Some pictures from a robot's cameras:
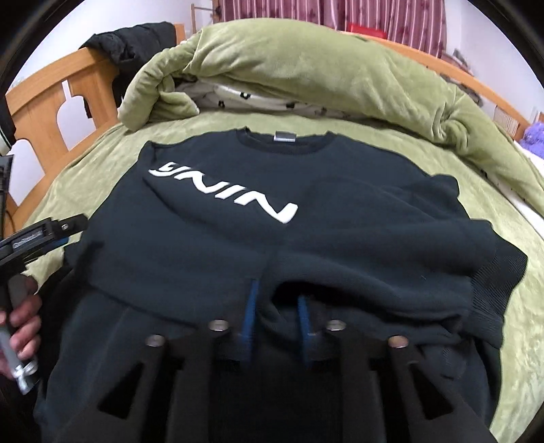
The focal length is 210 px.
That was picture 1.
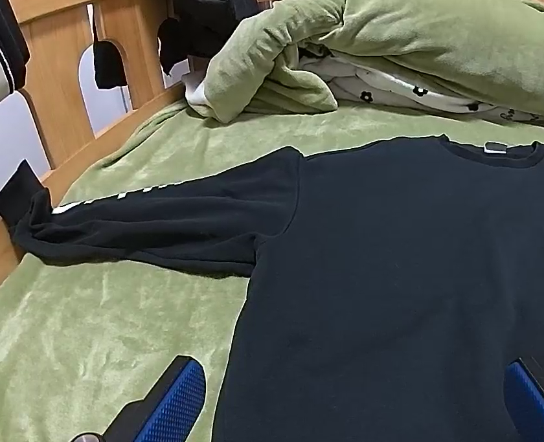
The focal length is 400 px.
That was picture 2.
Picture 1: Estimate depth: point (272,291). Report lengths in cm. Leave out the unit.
12.0
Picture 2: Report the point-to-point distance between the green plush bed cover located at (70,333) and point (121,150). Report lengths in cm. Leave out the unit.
41.8
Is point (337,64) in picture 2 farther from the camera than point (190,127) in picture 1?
yes
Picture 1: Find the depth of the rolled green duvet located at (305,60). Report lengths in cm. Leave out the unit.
30.9
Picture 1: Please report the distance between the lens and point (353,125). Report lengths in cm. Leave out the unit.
37.6
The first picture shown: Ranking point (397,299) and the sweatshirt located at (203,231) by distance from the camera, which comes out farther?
sweatshirt located at (203,231)
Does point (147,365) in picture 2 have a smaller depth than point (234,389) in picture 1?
no
